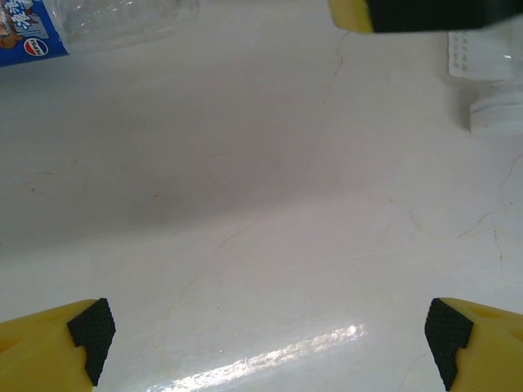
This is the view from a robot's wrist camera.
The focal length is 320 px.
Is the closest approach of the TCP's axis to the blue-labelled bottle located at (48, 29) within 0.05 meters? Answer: nope
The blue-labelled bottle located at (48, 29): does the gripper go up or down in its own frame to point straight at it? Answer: up
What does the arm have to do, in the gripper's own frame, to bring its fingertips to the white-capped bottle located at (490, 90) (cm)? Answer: 17.3 to the right, 3.9 up, 18.7 forward
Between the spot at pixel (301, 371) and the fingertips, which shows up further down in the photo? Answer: the spot at pixel (301, 371)
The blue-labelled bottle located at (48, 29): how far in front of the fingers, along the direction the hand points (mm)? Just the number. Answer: 72
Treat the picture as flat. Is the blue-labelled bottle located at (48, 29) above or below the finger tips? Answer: above
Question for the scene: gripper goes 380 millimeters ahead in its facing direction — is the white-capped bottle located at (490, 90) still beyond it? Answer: nope
